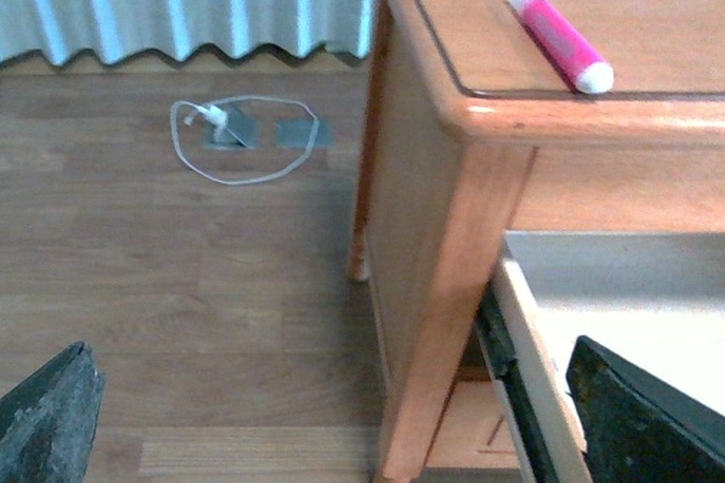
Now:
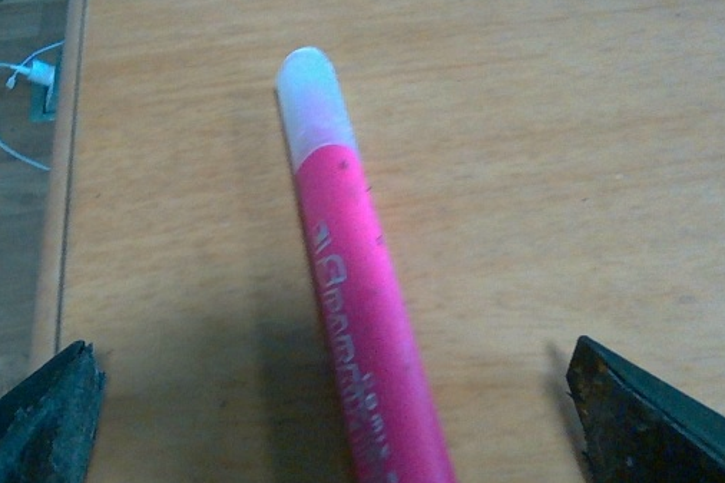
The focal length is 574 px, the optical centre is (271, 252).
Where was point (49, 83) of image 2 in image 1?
[220, 123]
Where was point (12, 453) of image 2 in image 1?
on the gripper
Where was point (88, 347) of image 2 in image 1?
on the gripper
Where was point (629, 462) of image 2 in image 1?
on the gripper
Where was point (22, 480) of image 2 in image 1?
on the gripper
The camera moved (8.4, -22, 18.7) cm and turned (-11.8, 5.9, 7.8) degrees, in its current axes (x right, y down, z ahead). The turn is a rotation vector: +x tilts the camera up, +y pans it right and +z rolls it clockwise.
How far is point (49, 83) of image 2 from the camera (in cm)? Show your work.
Match in image 1: (220, 123)
Lens distortion: small
Without the rotation = (220, 123) rotated by (11.8, -5.9, -7.8) degrees = (127, 1)
Disparity in y = 1 − 83 = -82 px
Pixels from centre = 1 − 252 = -251 px
Depth = (focal length × move down − pixels from centre × move ahead) / disparity = (574 × (-22) − (-251) × 18.7) / (-82) = (-12628 − (-4693.7)) / (-82) = -7934.3 / (-82) = 96.8 cm
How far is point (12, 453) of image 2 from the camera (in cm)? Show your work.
Match in image 1: it moves with the camera, so can't triangulate
Estimated depth ≈ 7.2 cm
